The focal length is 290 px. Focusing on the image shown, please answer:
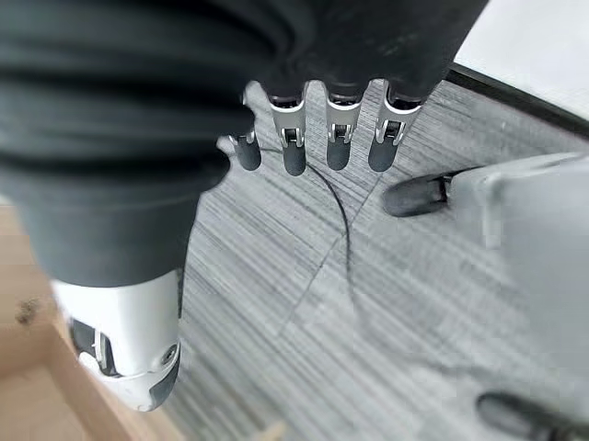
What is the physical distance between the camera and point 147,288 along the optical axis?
65 millimetres

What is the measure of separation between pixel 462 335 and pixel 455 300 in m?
0.065

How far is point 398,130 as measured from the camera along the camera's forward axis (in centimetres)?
14.8

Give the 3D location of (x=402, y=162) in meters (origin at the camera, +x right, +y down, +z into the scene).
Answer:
(0.240, -0.142, 0.569)

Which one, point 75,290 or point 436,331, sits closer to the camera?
point 75,290

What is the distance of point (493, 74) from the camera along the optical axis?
1.455 feet

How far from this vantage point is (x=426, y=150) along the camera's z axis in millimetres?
549

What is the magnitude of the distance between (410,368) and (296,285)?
0.947 feet

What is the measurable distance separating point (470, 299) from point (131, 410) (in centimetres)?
103.0

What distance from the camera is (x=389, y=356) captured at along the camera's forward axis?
600 mm

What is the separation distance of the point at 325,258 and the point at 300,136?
1.699ft

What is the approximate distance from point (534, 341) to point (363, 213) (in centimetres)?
36.1

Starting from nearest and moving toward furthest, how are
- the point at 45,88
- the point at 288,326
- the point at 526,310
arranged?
1. the point at 45,88
2. the point at 526,310
3. the point at 288,326

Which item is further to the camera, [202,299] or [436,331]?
[202,299]

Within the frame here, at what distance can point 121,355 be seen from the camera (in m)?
0.076

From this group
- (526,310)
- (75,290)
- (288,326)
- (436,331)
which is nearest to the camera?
(75,290)

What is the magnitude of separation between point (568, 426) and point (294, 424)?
53.3 cm

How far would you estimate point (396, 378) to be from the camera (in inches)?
23.47

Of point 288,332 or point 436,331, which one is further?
point 288,332

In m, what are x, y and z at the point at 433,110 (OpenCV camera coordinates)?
(0.285, -0.231, 0.541)

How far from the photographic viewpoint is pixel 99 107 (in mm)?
41

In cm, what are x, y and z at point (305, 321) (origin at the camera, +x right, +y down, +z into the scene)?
(5.9, 20.6, 68.6)

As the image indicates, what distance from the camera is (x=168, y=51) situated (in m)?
0.041
